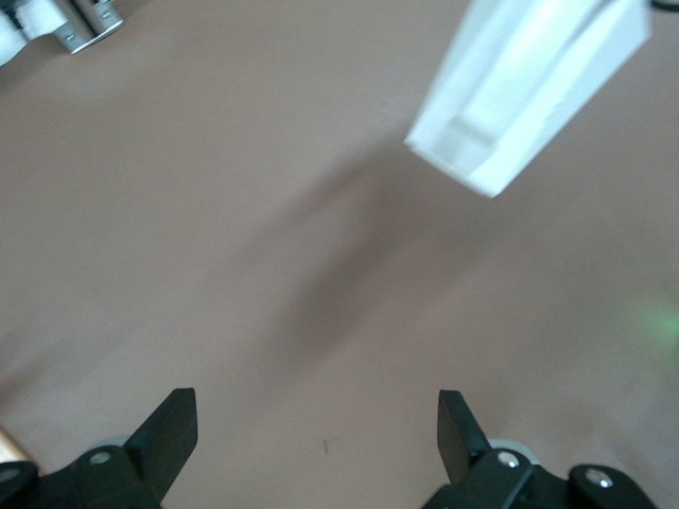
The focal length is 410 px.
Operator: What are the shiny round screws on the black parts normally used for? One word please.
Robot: Fastening
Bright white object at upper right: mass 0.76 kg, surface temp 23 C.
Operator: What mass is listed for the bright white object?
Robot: 0.76 kg
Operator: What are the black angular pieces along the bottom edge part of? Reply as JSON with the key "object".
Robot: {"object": "gripper"}
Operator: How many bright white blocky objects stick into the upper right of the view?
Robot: Just one
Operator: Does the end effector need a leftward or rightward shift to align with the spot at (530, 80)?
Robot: right
